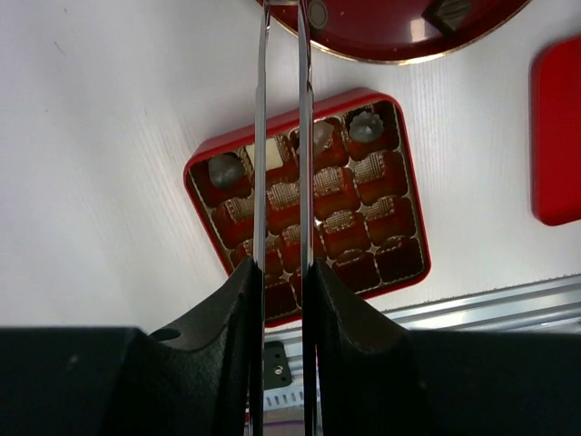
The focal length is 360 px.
<question>Robot, is the red lid at <556, 135> under 0.6 meters from your finger tips?</question>
<answer>Yes</answer>
